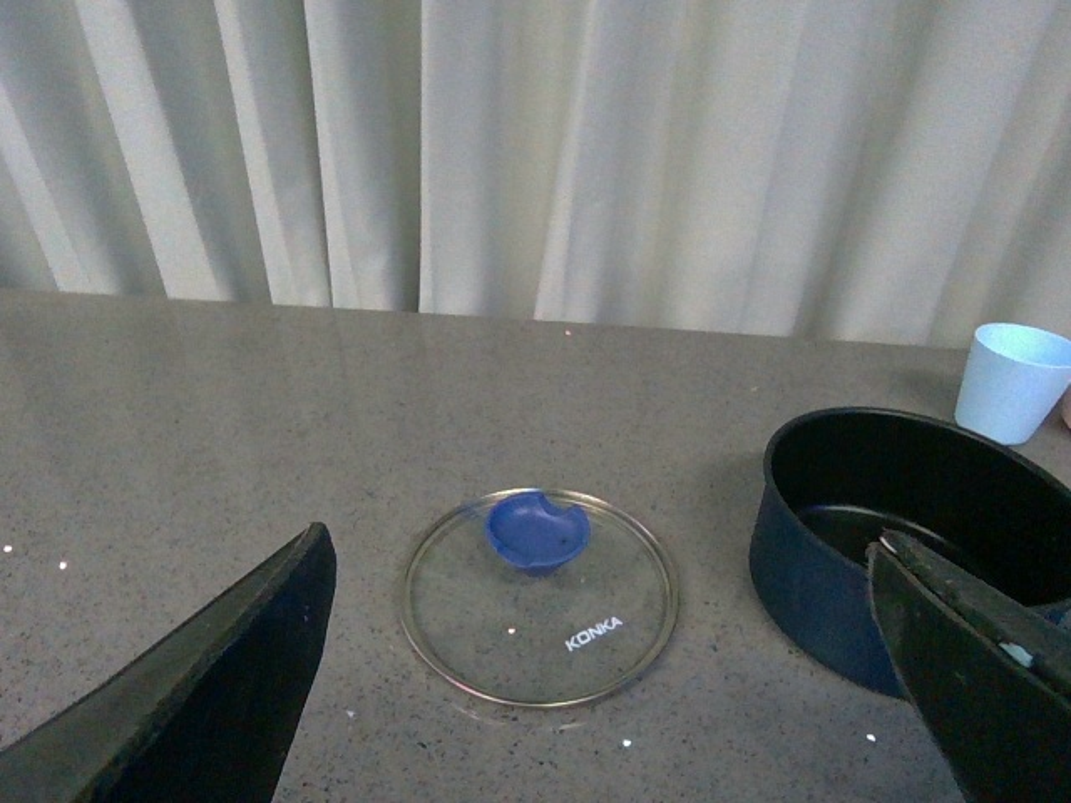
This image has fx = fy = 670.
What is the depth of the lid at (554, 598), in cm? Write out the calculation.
Real size ≈ 16.6 cm
Opposite edges: (404, 598), (678, 598)
Apparent size = 678 − 404 = 274 px
Distance from the camera = focal length × real size ÷ apparent size = 670 × 16.6 ÷ 274 = 40.6 cm
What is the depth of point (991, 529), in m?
0.412
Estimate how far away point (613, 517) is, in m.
0.465
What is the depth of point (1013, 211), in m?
0.649
